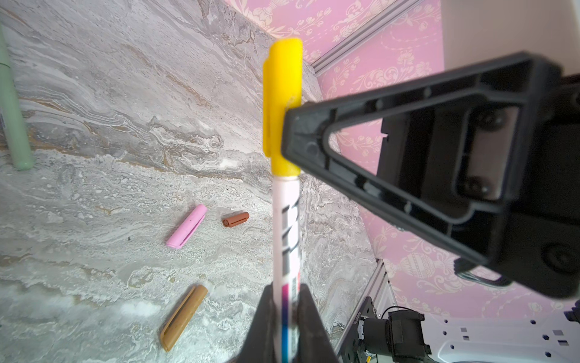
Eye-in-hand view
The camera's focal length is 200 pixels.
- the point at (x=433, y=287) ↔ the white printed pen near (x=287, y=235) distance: 82.1 cm
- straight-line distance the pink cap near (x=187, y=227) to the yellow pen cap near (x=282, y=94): 21.9 cm
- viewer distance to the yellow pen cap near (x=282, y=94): 6.8 cm
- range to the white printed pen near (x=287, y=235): 7.3 cm
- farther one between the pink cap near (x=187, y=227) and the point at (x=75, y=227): the pink cap near (x=187, y=227)
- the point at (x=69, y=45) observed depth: 20.9 cm
